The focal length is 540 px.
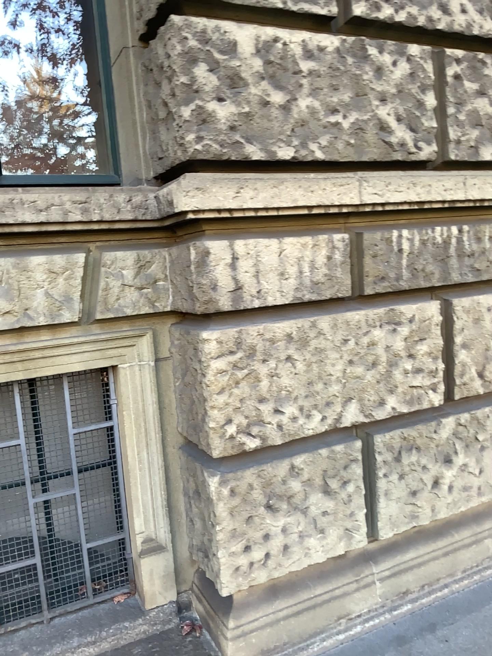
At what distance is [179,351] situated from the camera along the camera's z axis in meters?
2.06

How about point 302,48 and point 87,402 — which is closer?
point 302,48

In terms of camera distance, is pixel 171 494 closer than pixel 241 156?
No

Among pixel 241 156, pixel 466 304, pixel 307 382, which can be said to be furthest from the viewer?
pixel 466 304

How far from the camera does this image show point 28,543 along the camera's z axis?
2137mm

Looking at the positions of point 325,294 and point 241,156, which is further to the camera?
point 325,294

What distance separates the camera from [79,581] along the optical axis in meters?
2.22

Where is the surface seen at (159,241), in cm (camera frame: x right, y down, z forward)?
(-32, -30, 202)

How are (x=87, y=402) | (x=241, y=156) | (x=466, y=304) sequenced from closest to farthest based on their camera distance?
(x=241, y=156)
(x=87, y=402)
(x=466, y=304)

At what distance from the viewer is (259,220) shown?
78.6 inches

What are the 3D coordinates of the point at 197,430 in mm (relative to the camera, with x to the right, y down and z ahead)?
(-174, 400, 1985)

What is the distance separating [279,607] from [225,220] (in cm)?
147

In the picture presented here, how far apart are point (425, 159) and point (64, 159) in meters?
1.49

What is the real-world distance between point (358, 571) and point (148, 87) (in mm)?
2038

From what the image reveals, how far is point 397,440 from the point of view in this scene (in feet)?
7.46

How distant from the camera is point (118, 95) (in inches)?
83.1

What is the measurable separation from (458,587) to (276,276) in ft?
5.30

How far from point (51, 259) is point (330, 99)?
3.83 ft

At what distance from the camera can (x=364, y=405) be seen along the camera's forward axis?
2.17 m

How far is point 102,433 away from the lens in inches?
88.7

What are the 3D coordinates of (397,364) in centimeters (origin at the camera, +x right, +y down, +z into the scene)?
(62, 18, 222)

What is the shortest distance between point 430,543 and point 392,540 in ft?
0.71

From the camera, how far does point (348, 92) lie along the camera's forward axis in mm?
2035
